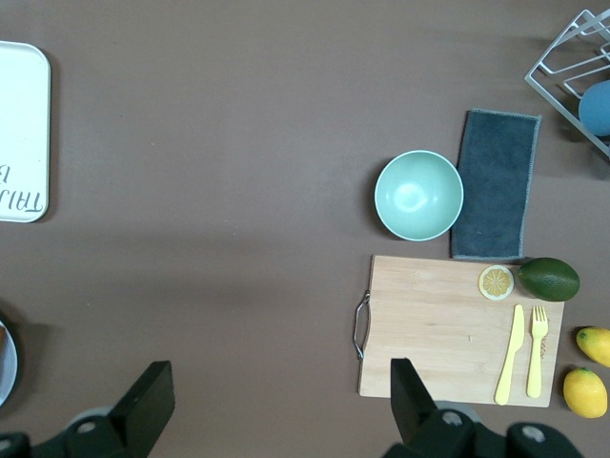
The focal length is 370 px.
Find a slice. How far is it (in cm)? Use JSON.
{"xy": [497, 281], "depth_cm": 59.9}
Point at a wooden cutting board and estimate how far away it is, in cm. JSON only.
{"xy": [433, 319], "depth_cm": 60.3}
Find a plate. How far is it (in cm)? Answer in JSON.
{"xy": [26, 69], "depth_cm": 55.0}
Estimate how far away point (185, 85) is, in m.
0.56
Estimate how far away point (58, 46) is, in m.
0.55
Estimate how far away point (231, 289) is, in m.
0.59
